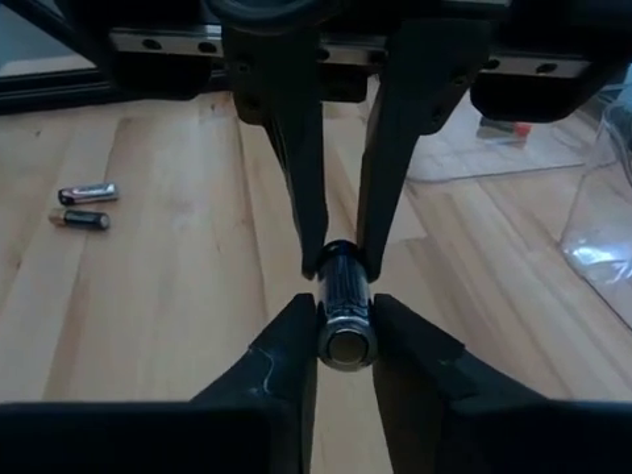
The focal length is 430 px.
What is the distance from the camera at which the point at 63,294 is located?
0.982 ft

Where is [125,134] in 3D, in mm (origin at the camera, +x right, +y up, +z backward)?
(-212, 114, -467)

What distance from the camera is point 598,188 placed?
0.387m

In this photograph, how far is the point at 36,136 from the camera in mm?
466

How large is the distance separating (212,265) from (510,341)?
21.0 centimetres

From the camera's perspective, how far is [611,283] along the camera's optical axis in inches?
12.12

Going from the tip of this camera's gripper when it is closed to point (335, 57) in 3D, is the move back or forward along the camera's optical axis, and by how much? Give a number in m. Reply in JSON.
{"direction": "forward", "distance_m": 0.041}

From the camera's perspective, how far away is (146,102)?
0.523 metres

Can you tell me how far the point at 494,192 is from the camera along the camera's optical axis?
385 mm

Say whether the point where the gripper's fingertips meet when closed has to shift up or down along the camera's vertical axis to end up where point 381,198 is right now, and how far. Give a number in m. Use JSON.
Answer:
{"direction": "up", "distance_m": 0.031}

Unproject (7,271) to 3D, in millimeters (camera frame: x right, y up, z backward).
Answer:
(-236, -27, -314)

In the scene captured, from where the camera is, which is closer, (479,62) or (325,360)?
(325,360)

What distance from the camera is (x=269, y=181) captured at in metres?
0.400

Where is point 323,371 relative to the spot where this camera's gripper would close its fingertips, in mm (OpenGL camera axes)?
(-2, -62, -147)

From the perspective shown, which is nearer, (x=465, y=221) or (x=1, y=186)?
(x=465, y=221)

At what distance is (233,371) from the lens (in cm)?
6.6

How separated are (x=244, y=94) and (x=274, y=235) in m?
0.200

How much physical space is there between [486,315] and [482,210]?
11.3 centimetres

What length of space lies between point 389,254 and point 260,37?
0.230m

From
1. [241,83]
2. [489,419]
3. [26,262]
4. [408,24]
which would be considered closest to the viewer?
[489,419]

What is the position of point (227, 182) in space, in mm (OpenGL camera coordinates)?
(-84, 51, -398)

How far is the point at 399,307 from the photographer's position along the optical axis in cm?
9.7

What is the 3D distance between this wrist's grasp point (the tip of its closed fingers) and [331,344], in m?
0.020

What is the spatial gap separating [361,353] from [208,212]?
29.5 centimetres

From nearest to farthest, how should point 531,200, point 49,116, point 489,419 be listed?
point 489,419 → point 531,200 → point 49,116

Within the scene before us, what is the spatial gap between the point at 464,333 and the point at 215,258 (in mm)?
184

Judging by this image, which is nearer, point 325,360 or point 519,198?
point 325,360
